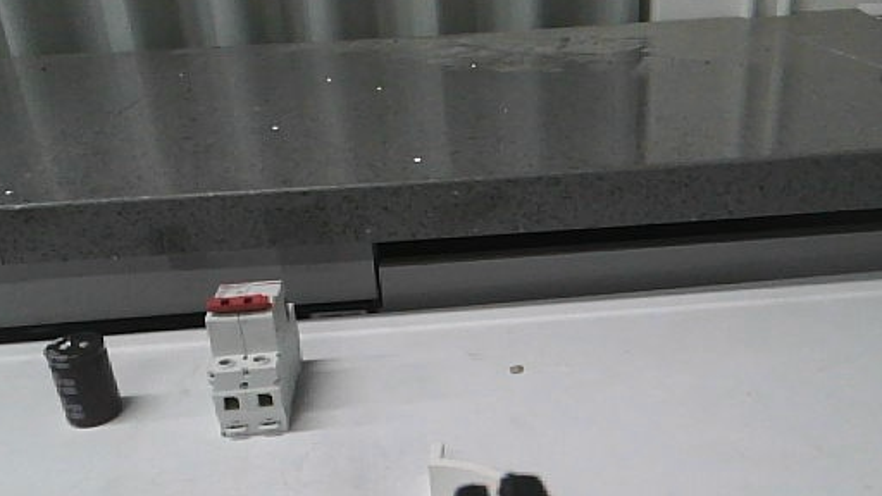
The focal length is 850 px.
Please tell me the depth of the black cylinder as seen from the camera. [inches] Answer in JSON. Answer: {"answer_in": 18.2}
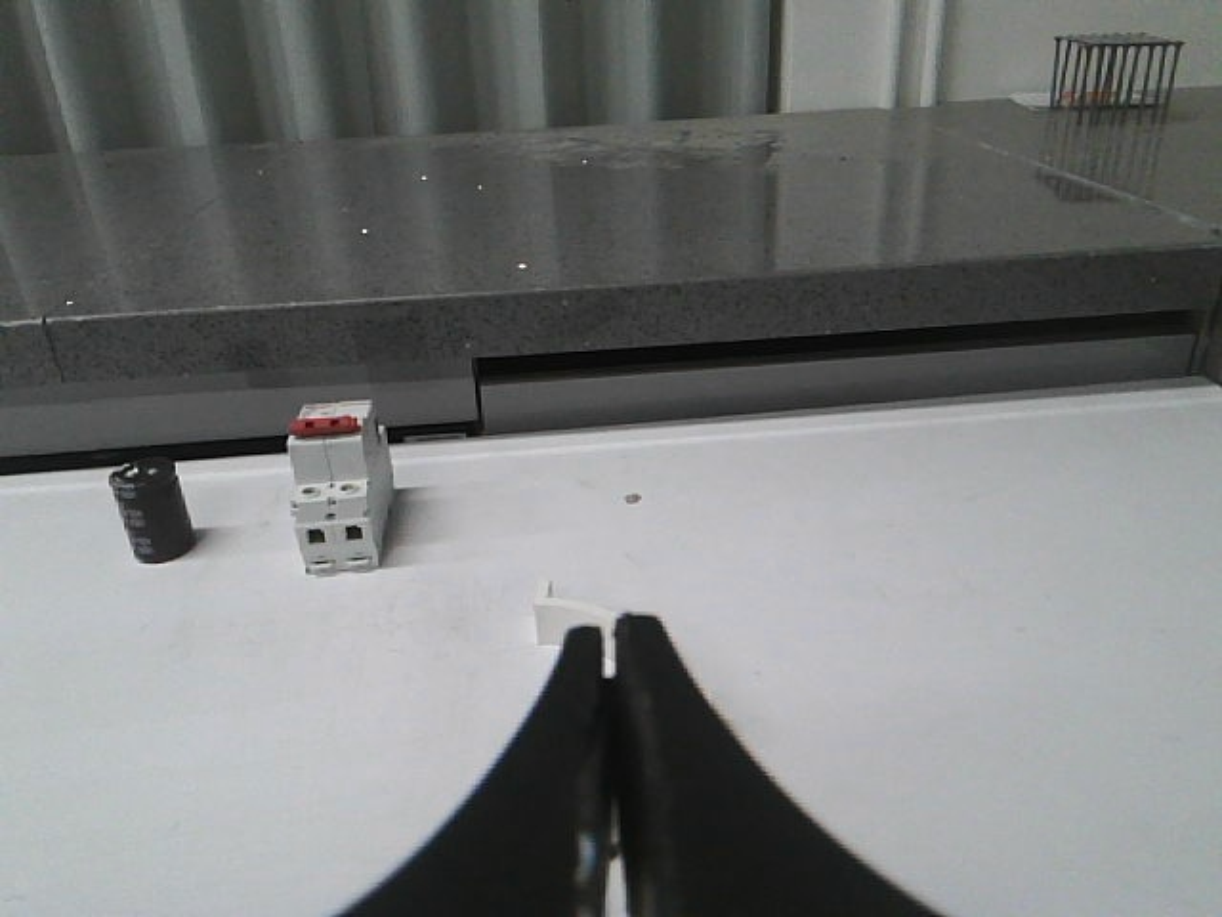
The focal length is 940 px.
Please tell me the depth of the black cylinder as seen from the camera. [inches] Answer in JSON. Answer: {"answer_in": 18.2}
